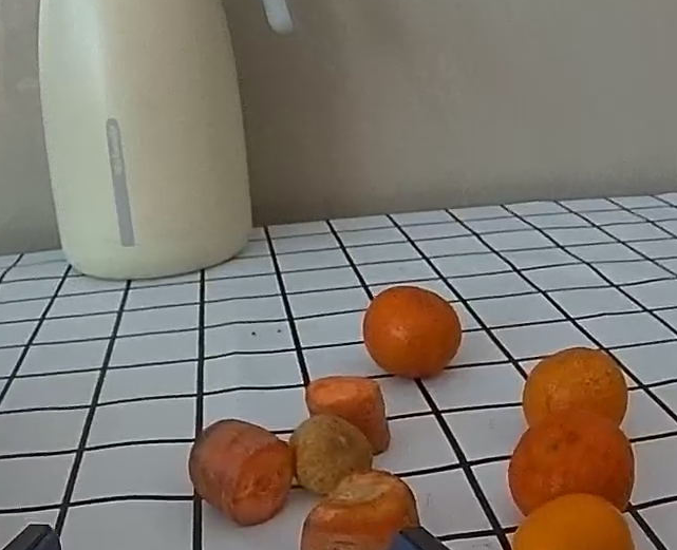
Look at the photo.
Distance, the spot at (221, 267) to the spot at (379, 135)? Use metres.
Somewhere around 0.192m.
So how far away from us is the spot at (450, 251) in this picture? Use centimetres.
It's about 51.8cm away.
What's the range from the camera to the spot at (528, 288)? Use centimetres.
44.5cm, roughly.
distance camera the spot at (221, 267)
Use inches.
Close to 20.0in.
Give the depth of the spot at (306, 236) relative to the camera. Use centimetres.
It's roughly 56.3cm from the lens.
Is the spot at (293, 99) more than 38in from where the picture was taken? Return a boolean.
False
